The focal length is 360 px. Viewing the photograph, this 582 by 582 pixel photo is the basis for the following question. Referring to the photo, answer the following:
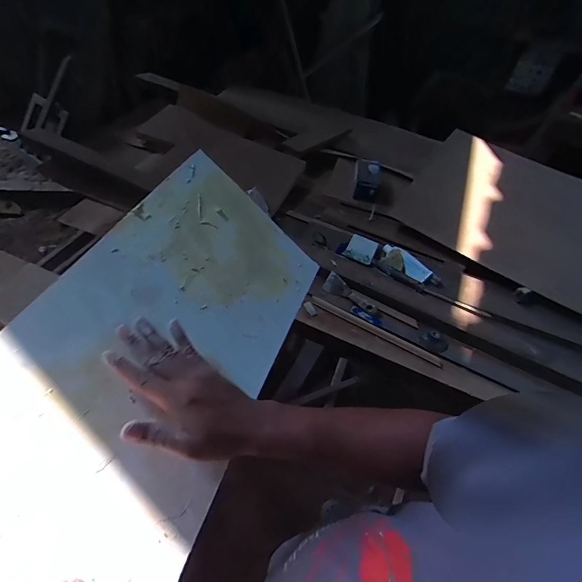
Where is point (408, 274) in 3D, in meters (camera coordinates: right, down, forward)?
(0.337, -0.046, 1.031)

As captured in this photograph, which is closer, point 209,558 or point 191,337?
point 191,337

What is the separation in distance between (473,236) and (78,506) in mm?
1179

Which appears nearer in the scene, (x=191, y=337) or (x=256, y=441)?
(x=256, y=441)

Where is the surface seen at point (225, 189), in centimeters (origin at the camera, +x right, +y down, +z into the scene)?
(-10.6, -16.3, 57.8)

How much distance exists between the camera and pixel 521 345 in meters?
0.923

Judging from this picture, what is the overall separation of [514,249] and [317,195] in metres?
0.672

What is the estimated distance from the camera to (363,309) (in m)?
0.981

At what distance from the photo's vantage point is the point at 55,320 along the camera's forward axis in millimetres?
378

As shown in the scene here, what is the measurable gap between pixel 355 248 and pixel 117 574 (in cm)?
91.2

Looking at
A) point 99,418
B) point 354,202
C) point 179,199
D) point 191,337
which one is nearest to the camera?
point 99,418

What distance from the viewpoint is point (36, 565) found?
1.007ft

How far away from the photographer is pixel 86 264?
16.37 inches

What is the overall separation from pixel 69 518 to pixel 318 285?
775 mm

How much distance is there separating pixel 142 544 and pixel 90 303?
256mm

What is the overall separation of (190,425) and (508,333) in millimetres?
893

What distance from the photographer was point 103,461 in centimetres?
36.4

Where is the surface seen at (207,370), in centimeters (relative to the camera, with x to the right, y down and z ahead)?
(-9.7, 9.2, 41.7)

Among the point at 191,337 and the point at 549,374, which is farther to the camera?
the point at 549,374

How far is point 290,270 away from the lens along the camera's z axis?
2.034ft

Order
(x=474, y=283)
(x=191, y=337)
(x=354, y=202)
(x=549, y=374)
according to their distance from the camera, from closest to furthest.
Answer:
(x=191, y=337), (x=549, y=374), (x=474, y=283), (x=354, y=202)

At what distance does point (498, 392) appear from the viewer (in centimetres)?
89.7

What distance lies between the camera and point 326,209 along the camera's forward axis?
1.233m
